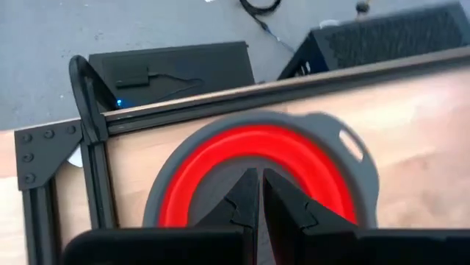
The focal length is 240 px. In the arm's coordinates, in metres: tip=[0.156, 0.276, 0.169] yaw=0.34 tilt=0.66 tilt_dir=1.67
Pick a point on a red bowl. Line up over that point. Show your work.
Red bowl: pixel (250, 147)
Going straight down, the gripper lands at: (218, 194)
Offset right in the picture ≈ 0.029 m
Offset up in the picture ≈ 0.047 m
Picture right, in the arm's axes = (cos(yaw), sin(yaw)) = (cos(0.34), sin(0.34)) = (0.943, 0.333)
Picture up, in the arm's axes = (-sin(yaw), cos(yaw)) = (-0.333, 0.943)
Move = offset right × picture right + offset up × picture up = 0.029 × (0.943, 0.333) + 0.047 × (-0.333, 0.943) = (0.012, 0.054) m
Target = tip + move = (0.156, 0.276) + (0.012, 0.054) = (0.168, 0.330) m
Length of the move = √(0.012² + 0.054²) = 0.055 m
Lined up before the move (within 0.02 m)? 0.055 ≥ 0.02, so no
